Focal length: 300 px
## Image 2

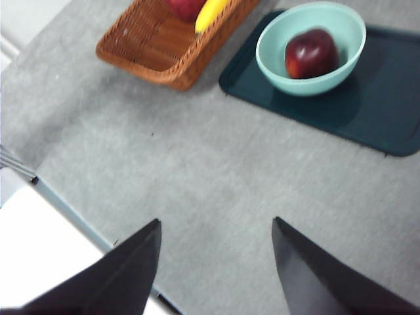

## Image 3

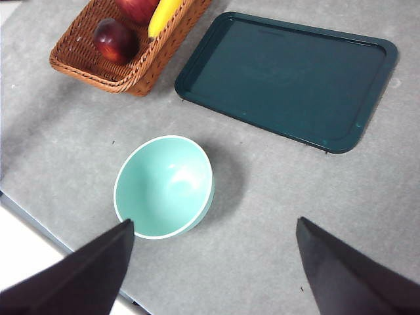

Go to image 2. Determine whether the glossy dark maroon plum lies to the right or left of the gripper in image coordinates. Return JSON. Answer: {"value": "right"}
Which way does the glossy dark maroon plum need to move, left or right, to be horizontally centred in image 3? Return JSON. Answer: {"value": "right"}
